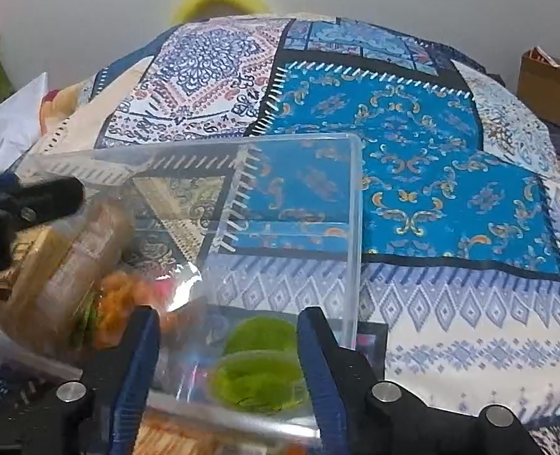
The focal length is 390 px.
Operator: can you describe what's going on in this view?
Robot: a dark two-fingered gripper is reaching in from the bottom of the frame toward a clear plastic container. there are some packaged-looking items on the left side and a rounded green thing near the middle, and colorful patterned fabric fills most of the background.
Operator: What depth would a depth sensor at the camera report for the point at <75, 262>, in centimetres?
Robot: Roughly 20.7 centimetres
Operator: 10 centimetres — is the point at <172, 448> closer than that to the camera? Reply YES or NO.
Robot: NO
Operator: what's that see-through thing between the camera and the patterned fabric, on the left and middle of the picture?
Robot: it's a clear plastic bin or box with a few things in it.
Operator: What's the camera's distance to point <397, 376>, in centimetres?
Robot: Roughly 19.7 centimetres
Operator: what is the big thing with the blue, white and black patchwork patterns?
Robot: it looks like a patchwork-style bedspread or cover.
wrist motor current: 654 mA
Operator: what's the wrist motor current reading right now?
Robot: 654 mA
